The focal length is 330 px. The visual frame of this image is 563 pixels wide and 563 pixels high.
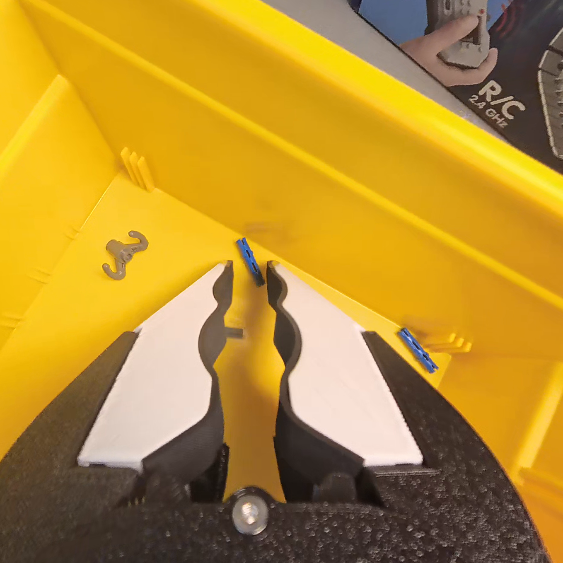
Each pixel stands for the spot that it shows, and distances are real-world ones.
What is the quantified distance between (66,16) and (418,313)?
146 mm

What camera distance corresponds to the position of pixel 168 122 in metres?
0.101

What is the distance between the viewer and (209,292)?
0.358ft

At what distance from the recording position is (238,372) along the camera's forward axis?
14.9cm

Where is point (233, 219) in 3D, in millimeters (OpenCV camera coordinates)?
(-22, -26, 145)

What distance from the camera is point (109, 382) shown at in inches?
2.91

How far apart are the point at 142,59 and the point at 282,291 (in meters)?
0.075

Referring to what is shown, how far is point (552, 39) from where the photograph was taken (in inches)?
5.69

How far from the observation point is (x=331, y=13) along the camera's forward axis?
0.189 meters

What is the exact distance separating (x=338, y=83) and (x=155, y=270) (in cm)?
11.6

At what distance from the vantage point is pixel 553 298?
91 millimetres

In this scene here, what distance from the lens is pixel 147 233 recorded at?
15.2cm

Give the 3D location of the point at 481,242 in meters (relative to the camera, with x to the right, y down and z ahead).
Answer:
(0.046, -0.009, 0.084)

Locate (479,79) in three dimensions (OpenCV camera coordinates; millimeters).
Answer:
(93, -96, 176)

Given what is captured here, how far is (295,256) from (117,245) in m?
0.079

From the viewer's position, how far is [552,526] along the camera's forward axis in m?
0.097
